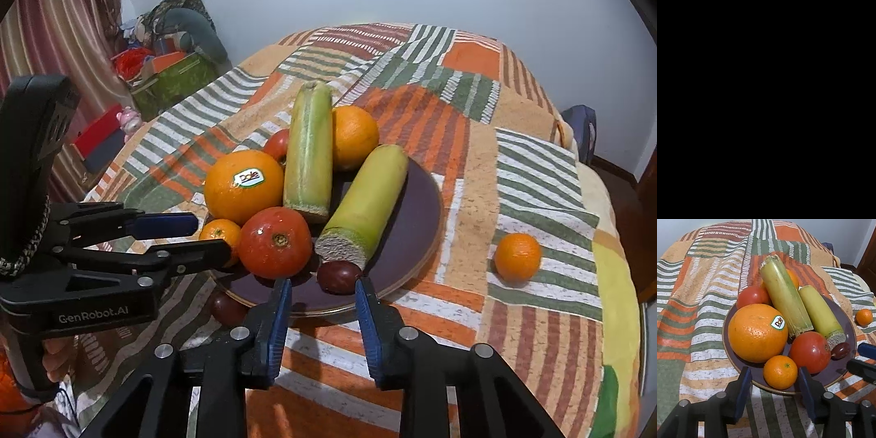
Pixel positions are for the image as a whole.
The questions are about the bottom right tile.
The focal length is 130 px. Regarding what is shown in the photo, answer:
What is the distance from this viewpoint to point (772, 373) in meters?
0.115

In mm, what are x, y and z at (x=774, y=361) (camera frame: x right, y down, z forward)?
(7, 30, 121)

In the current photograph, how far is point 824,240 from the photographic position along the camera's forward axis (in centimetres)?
124.2

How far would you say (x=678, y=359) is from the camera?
151 millimetres

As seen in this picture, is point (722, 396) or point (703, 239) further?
point (703, 239)

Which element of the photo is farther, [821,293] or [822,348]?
[821,293]

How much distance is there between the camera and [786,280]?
0.509 feet

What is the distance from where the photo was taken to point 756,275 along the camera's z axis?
0.256m

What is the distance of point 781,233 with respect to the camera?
425 mm

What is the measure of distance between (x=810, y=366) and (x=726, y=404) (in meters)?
0.087

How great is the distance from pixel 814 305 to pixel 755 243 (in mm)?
314

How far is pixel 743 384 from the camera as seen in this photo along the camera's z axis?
0.092 m

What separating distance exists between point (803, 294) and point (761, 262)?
0.150 meters

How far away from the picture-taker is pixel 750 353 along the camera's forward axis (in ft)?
0.407

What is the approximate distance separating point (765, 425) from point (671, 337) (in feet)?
0.602

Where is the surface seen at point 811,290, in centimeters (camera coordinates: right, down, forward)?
(7.2, -6.2, 19.8)

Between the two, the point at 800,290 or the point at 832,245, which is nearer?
the point at 800,290
